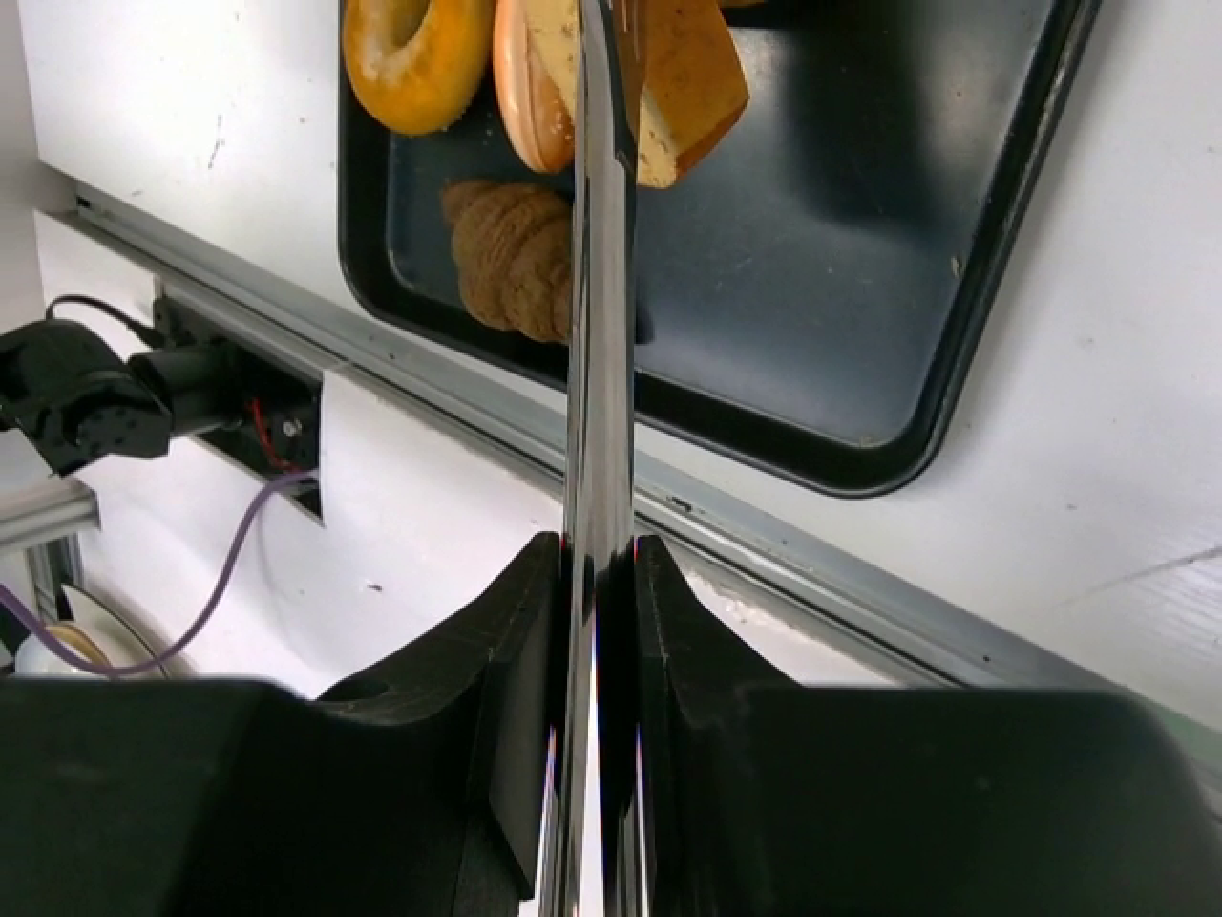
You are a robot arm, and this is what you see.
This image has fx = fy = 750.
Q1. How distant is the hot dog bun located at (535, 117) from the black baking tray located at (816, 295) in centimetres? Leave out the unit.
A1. 13.8

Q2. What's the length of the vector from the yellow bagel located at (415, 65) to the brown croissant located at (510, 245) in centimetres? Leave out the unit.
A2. 9.8

